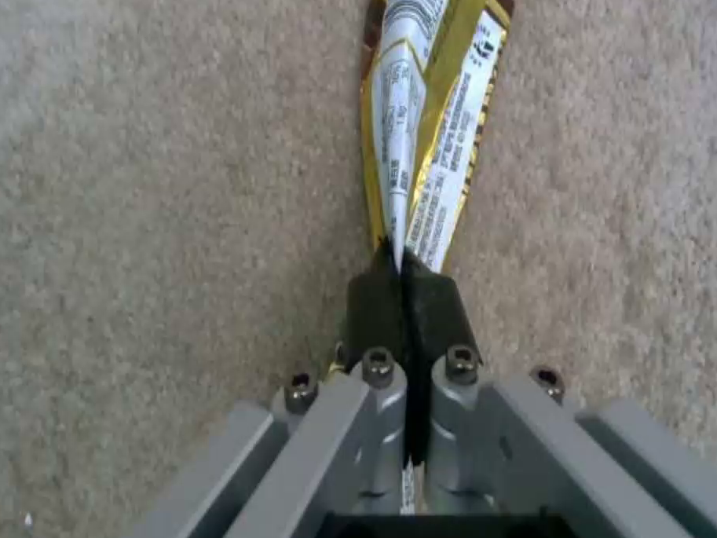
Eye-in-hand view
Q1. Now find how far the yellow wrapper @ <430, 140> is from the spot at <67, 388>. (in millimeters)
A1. 134

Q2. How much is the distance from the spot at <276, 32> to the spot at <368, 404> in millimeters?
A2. 111

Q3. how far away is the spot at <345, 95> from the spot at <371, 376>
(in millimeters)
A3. 88

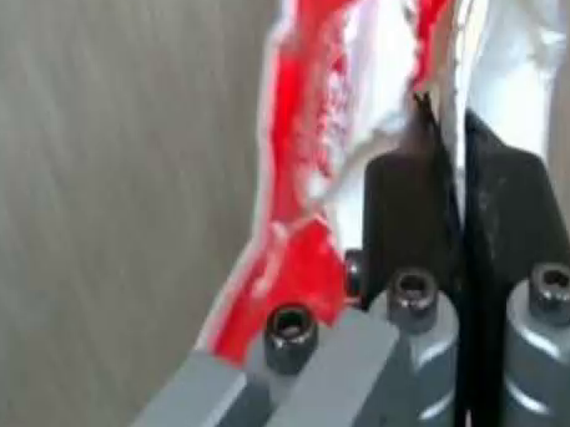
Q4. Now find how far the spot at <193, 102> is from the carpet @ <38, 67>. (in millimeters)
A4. 68

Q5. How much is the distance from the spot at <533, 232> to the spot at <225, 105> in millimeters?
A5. 192

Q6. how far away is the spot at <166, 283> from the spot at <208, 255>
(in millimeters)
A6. 18

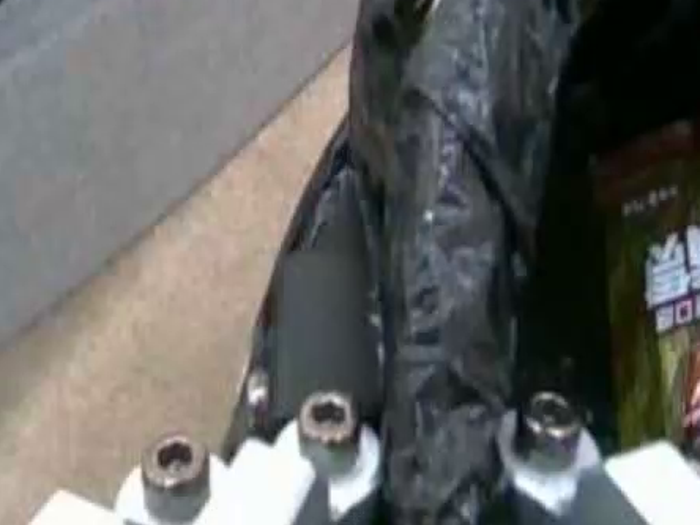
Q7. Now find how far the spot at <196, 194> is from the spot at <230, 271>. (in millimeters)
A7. 69

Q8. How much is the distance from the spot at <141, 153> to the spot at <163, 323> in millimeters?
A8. 98

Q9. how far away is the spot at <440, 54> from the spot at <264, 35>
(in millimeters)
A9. 530

